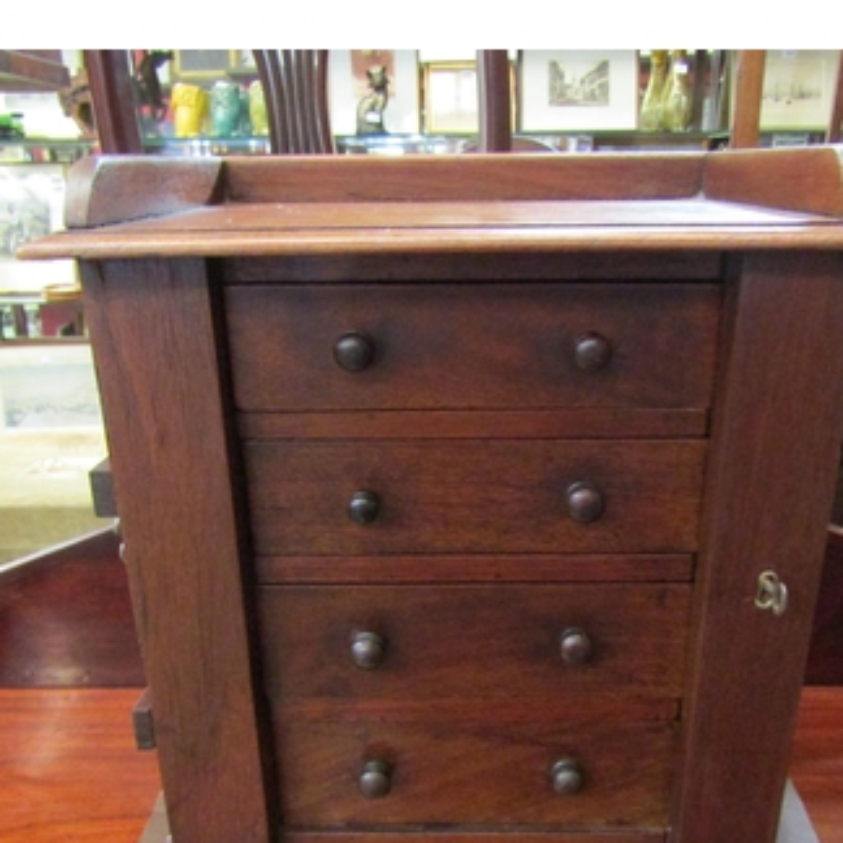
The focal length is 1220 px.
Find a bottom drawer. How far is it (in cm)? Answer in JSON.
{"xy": [474, 771], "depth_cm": 63.3}
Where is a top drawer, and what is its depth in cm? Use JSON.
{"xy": [472, 347], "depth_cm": 55.3}
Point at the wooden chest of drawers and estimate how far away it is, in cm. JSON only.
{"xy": [474, 539], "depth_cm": 58.6}
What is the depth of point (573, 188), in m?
0.711
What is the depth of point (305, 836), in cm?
64.2
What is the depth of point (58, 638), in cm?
90.1
